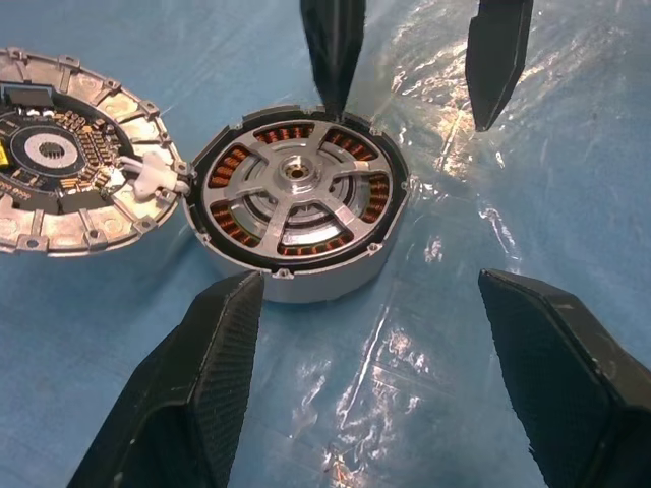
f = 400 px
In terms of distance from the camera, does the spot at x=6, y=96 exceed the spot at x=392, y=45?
no
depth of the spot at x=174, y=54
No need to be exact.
0.30 m
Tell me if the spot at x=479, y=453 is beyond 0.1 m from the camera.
yes
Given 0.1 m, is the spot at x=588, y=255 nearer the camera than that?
no
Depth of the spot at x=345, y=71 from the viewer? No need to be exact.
0.16 m
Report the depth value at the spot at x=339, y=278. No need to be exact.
0.15 m
